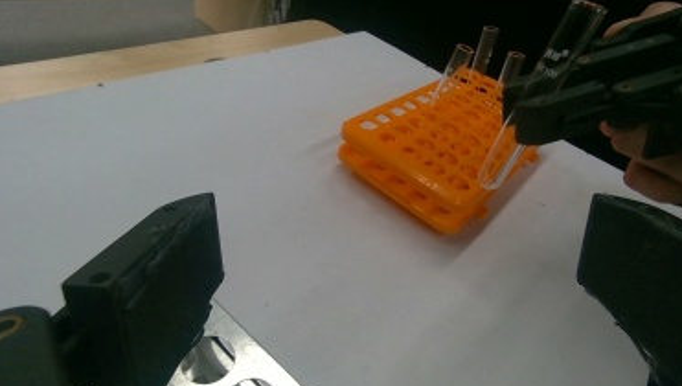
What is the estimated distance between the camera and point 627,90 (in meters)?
0.173

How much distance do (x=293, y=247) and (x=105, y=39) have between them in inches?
74.74

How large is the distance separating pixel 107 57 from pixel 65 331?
1.624 ft

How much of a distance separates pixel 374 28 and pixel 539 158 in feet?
3.554

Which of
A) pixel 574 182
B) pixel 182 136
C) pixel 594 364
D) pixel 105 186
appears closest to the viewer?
pixel 594 364

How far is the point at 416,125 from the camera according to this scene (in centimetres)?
36.5

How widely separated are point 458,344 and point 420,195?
11.9 centimetres

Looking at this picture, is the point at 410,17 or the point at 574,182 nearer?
the point at 574,182

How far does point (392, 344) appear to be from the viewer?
245 millimetres

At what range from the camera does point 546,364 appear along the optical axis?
254 mm

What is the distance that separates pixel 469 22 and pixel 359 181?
941 millimetres

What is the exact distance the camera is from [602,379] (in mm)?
253

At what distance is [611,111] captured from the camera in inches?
7.01

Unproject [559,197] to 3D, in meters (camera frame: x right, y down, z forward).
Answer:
(0.223, 0.005, 0.396)

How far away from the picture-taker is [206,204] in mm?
86

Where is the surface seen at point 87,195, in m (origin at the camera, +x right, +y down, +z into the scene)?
(-0.179, 0.002, 0.288)

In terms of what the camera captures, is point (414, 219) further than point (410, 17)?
No

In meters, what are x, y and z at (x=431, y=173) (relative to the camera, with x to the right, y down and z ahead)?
(0.069, -0.015, 0.302)

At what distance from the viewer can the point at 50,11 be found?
6.097ft

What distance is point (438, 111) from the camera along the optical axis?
38.6cm

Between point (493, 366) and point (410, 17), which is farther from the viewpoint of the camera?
point (410, 17)

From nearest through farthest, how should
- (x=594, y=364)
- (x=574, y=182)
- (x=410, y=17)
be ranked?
(x=594, y=364), (x=574, y=182), (x=410, y=17)

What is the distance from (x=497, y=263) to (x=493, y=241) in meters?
0.024
